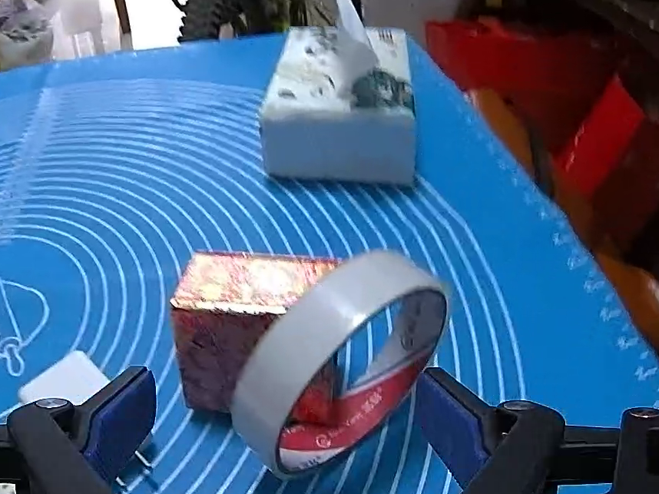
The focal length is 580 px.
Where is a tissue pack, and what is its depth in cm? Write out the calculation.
Position in the image: (329, 121)
Endpoints: (261, 106), (413, 106)
Apparent size = 413 - 261 = 152 px
Physical size ~ 8.6 cm
Depth = focal length * physical size / apparent size = 580 * 8.6 / 152 = 32.8 cm
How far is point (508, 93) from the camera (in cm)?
93.8
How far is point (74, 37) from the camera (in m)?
1.795
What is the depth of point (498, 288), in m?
0.277
